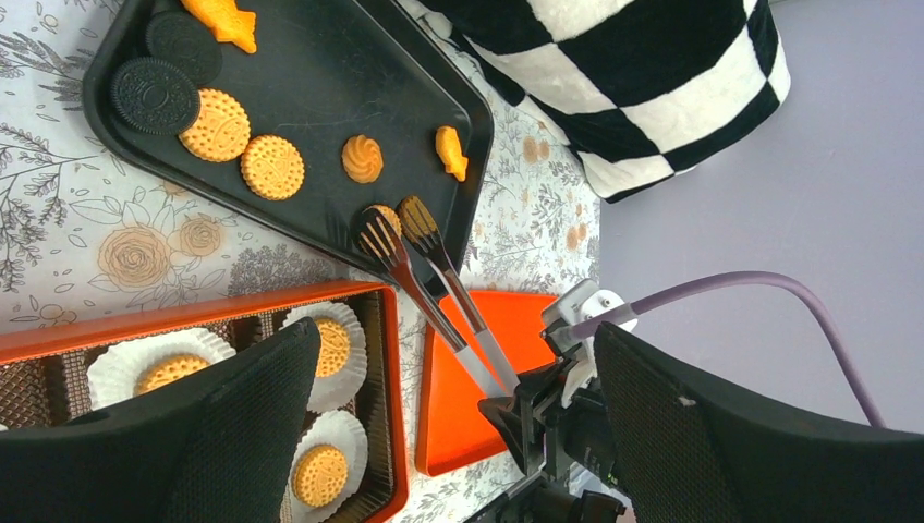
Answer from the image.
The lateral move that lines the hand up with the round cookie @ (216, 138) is 16.7 centimeters to the left.
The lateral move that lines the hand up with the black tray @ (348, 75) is 10.1 centimeters to the left.
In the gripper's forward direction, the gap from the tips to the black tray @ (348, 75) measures 31.3 centimeters.
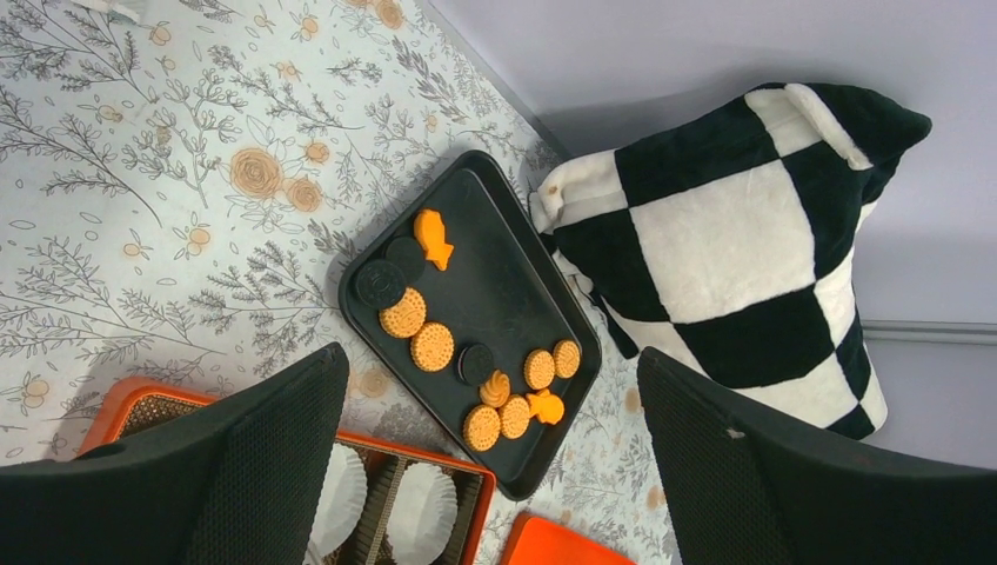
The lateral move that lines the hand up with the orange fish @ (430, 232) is 6.7 centimeters to the left.
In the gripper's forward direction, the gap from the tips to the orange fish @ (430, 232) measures 27.7 centimeters.
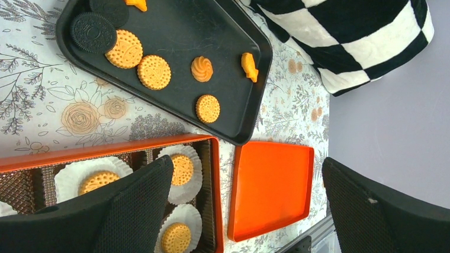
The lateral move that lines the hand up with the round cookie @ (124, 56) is 16.1 centimeters to the left.
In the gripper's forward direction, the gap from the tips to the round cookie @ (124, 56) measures 19.5 centimeters.
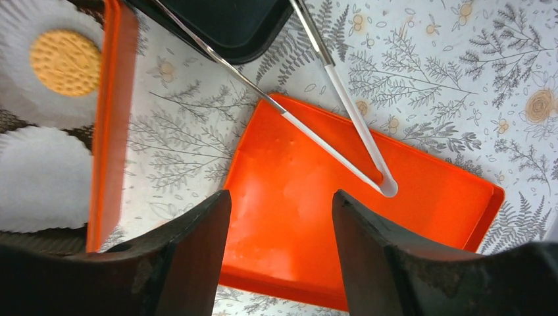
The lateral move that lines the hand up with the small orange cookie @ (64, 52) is 16.0 centimeters to the left.
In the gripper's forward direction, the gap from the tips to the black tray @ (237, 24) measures 16.3 centimeters.
